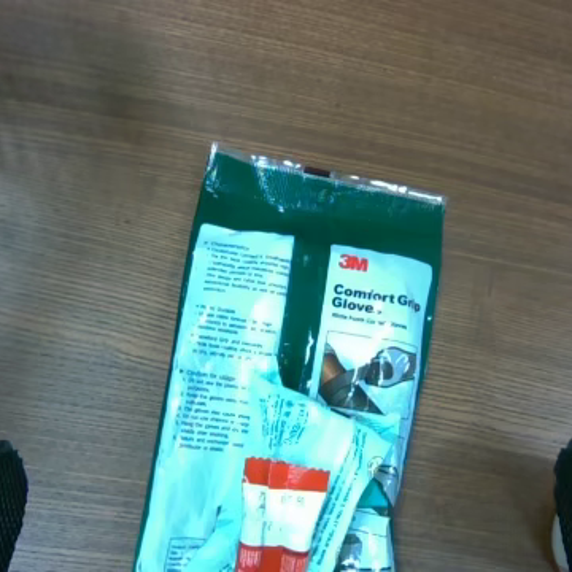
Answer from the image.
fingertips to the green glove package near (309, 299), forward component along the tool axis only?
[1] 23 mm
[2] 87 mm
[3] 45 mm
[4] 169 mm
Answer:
4
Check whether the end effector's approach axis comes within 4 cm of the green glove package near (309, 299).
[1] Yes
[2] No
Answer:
2
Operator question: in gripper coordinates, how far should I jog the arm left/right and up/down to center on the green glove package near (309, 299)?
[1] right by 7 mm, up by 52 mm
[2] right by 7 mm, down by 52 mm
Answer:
2
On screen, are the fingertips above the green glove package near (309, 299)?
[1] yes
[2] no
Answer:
2
